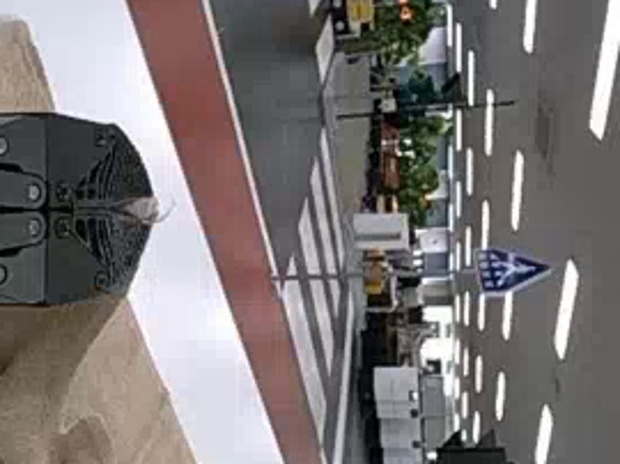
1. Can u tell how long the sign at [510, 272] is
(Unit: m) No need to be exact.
The span of the sign at [510, 272] along its longest direction is 0.5 m.
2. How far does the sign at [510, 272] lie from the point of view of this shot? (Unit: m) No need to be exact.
The picture puts the sign at [510, 272] at a depth of 3.4 m.
